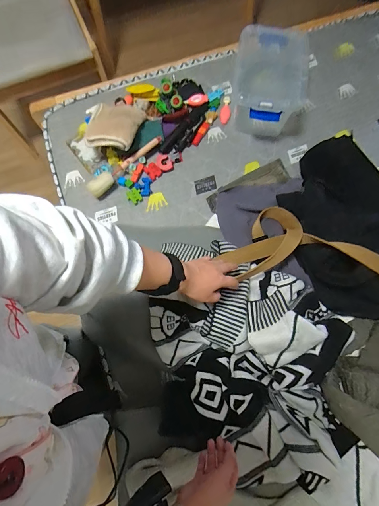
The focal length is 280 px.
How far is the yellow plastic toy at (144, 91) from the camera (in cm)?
93.4
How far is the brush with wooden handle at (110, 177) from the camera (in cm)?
86.7
